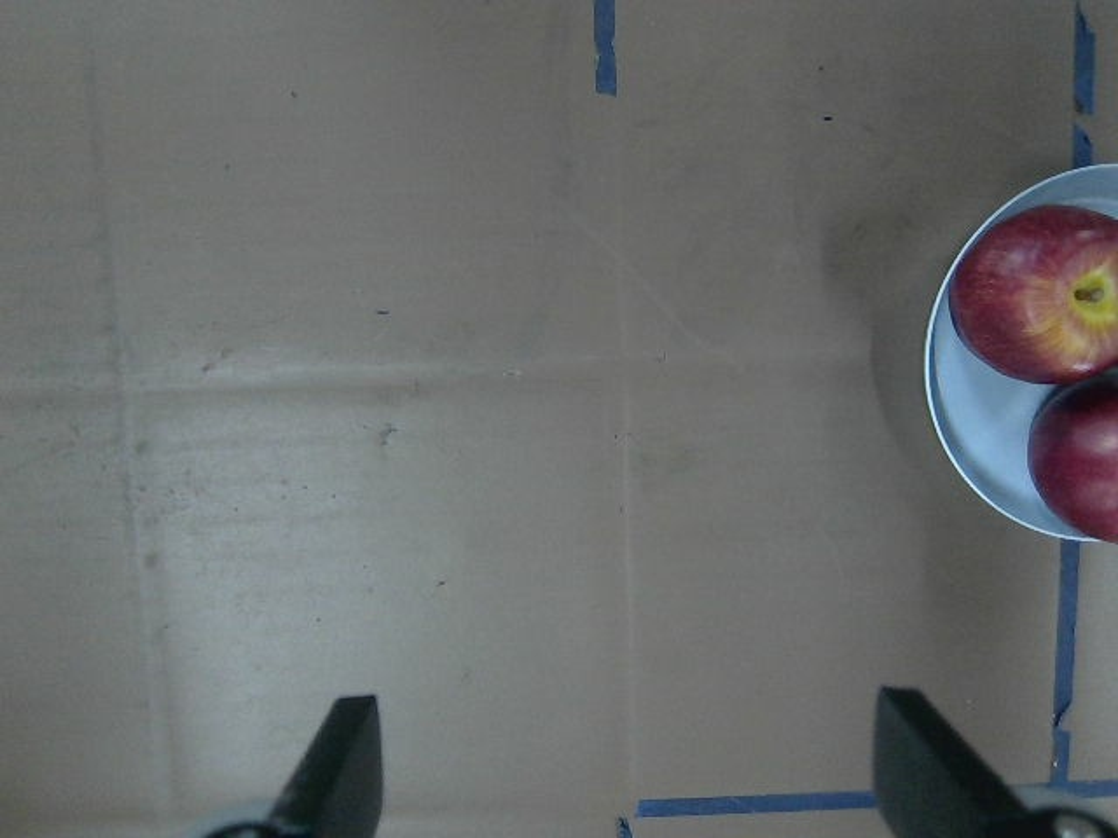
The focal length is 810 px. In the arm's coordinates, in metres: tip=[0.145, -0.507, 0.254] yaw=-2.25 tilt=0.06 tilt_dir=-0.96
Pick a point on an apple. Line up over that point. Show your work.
Apple: at (1035, 287)
Going straight down, the gripper lands at: (583, 509)
Offset right in the picture ≈ 0.189 m
Offset up in the picture ≈ 0.100 m
Picture right, in the arm's axes = (cos(yaw), sin(yaw)) = (cos(-2.25), sin(-2.25)) = (-0.628, -0.778)
Picture up, in the arm's axes = (-sin(yaw), cos(yaw)) = (0.778, -0.628)
Move = offset right × picture right + offset up × picture up = 0.189 × (-0.628, -0.778) + 0.100 × (0.778, -0.628) = (-0.041, -0.210) m
New position = tip + move = (0.145, -0.507) + (-0.041, -0.210) = (0.104, -0.717) m
Distance to move = √((-0.041)² + (-0.210)²) = 0.214 m
Lined up before the move (within 0.02 m)? 0.214 ≥ 0.02, so no
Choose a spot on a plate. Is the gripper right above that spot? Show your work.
Plate: at (984, 409)
Going straight down, the gripper lands at: (583, 509)
Offset right in the picture ≈ 0.203 m
Offset up in the picture ≈ 0.046 m
Picture right, in the arm's axes = (cos(yaw), sin(yaw)) = (cos(-2.25), sin(-2.25)) = (-0.628, -0.778)
Picture up, in the arm's axes = (-sin(yaw), cos(yaw)) = (0.778, -0.628)
Move = offset right × picture right + offset up × picture up = 0.203 × (-0.628, -0.778) + 0.046 × (0.778, -0.628) = (-0.092, -0.187) m
New position = tip + move = (0.145, -0.507) + (-0.092, -0.187) = (0.053, -0.694) m
Distance to move = √((-0.092)² + (-0.187)²) = 0.208 m
Lined up (within 0.02 m)? 0.208 ≥ 0.02, so no
